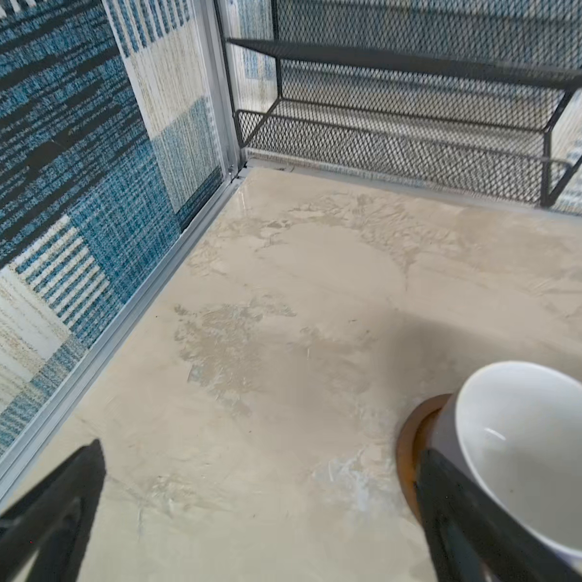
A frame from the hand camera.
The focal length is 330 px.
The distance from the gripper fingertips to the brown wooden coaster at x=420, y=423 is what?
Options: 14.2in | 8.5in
8.5in
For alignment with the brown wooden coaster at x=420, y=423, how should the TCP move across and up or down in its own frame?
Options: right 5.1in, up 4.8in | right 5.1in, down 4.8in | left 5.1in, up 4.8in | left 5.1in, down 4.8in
right 5.1in, down 4.8in
